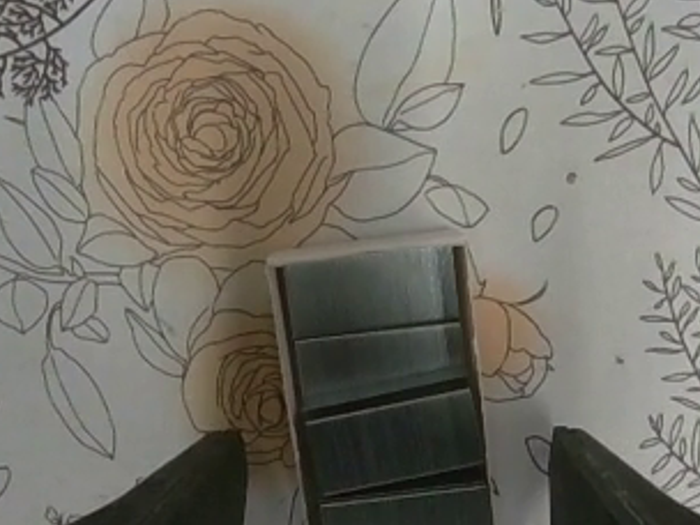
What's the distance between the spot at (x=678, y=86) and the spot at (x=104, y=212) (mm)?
93 millimetres.
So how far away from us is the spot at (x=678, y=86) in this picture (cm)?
14.2 centimetres.
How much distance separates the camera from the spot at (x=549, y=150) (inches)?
5.7 inches.
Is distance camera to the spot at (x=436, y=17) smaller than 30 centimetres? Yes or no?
Yes.
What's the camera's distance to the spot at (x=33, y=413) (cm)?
15.3 centimetres.
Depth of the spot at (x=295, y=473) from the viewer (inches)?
6.0 inches.
